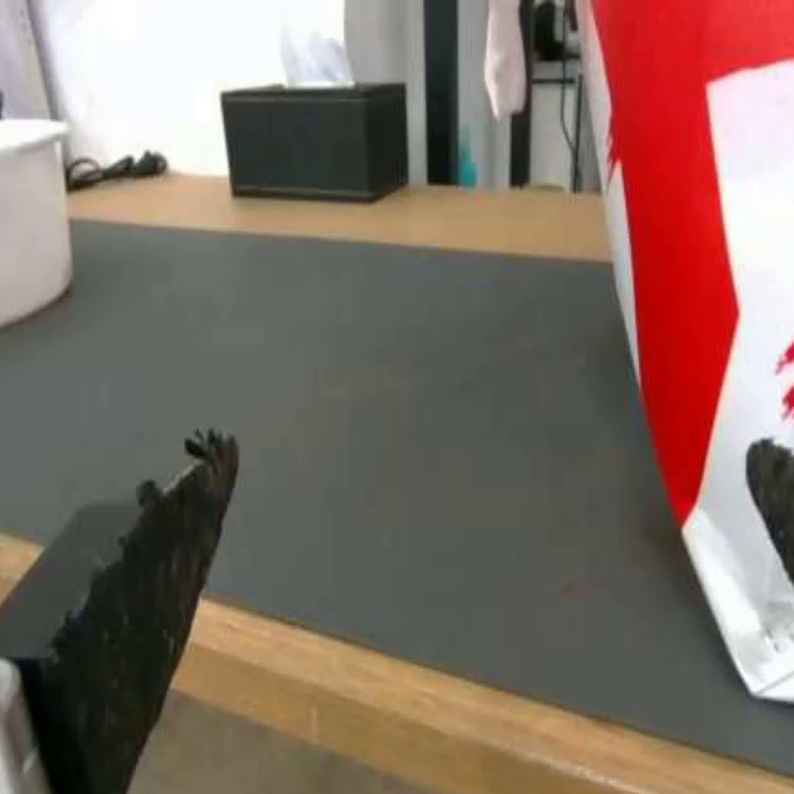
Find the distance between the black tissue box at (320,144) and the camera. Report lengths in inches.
29.0 in
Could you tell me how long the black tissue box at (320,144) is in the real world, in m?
0.228 m
